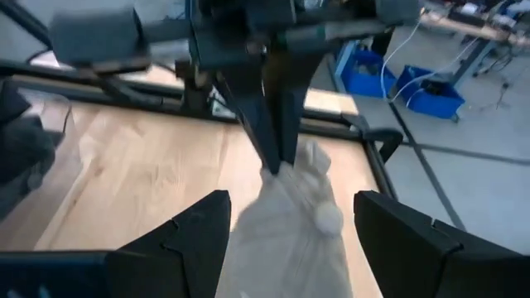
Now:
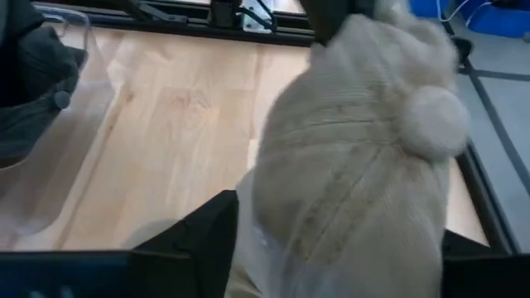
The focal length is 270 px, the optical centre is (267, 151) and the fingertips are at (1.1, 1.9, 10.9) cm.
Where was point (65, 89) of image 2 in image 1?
[40, 171]
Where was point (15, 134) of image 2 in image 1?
out of view
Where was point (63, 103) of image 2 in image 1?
[35, 184]
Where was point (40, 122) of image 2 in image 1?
[10, 204]
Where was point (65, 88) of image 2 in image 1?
[39, 170]
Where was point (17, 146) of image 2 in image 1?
out of view
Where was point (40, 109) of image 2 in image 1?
[12, 191]
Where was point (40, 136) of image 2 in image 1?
[6, 216]
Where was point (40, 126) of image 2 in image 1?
[8, 207]
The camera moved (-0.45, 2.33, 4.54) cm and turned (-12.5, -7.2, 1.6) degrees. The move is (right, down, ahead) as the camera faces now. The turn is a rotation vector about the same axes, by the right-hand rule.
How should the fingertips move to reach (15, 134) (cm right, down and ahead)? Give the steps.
Match in image 1: out of view, so can't triangulate
Depth by eye: about 22.8 cm
Right of the camera: about -21.6 cm
Down from the camera: about -1.5 cm
Offset = (right, down, depth) - fingertips = (-21.6, -1.5, 22.8) - (1.1, 1.9, 10.9) = (-22.7, -3.4, 11.9) cm
Between the fingers? no
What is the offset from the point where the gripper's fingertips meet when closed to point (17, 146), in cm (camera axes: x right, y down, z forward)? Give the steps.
Match in image 1: out of view, so can't triangulate
Depth by eye: about 22.8 cm
Right of the camera: about -21.4 cm
Down from the camera: about -0.5 cm
Offset = (right, down, depth) - fingertips = (-21.4, -0.5, 22.8) - (1.1, 1.9, 10.9) = (-22.5, -2.4, 11.9) cm
Between the fingers? no
